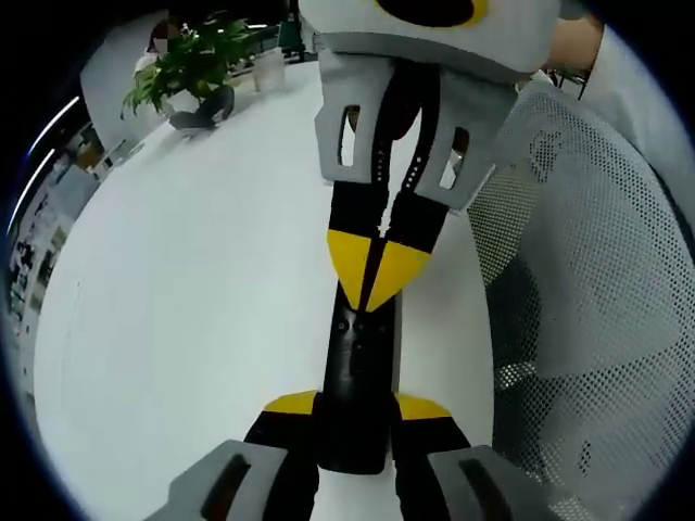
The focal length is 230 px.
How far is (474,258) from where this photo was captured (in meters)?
0.171

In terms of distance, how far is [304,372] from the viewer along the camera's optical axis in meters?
0.132

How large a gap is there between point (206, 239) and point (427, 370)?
221 mm

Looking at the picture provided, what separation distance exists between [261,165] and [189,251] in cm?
13.7

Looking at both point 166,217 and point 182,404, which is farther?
point 166,217

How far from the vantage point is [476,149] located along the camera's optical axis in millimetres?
78

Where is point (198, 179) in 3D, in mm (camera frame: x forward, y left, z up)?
(242, 226, 139)

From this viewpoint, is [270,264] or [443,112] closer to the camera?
[443,112]

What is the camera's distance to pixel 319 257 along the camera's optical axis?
173mm

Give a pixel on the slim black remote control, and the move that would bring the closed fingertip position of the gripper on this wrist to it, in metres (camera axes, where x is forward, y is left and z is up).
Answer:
(358, 369), offset (0.002, -0.002, -0.002)

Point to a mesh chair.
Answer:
[586, 326]

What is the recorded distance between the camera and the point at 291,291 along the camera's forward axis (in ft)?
0.523

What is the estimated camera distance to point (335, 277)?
16.5cm

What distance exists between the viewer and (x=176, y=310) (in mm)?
150

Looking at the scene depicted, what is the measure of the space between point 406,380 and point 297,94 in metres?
0.599

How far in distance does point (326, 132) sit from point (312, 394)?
0.122m

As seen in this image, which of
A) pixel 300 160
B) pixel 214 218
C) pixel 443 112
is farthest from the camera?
pixel 300 160

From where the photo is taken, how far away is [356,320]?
0.459 ft

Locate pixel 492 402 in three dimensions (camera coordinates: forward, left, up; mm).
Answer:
(118, -89, -82)
